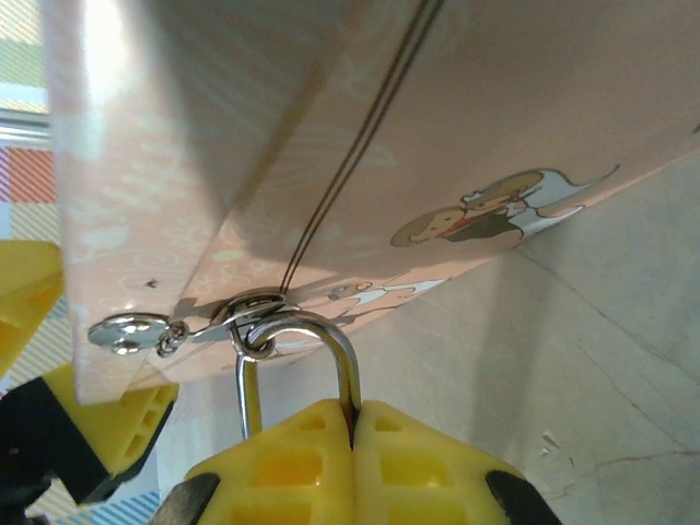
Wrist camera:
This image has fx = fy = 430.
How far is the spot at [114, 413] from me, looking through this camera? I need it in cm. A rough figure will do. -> Around 18 centimetres.
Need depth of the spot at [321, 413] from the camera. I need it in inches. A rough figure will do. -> About 3 inches from the camera.
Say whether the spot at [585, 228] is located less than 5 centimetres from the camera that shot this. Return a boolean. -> false
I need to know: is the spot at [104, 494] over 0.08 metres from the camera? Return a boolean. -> true
